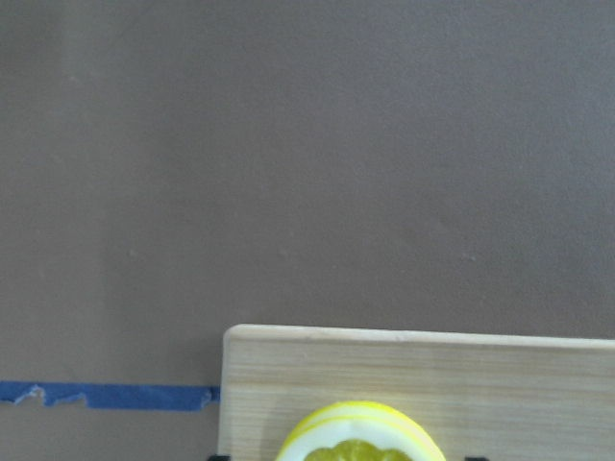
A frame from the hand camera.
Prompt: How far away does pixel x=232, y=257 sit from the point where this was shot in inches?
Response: 7.5 inches

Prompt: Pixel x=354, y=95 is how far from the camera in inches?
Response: 7.6 inches

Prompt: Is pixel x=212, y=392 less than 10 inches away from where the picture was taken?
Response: yes

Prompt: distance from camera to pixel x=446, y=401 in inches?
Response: 6.2 inches

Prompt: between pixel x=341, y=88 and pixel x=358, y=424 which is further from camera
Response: pixel x=341, y=88

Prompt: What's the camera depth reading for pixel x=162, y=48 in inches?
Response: 8.1 inches

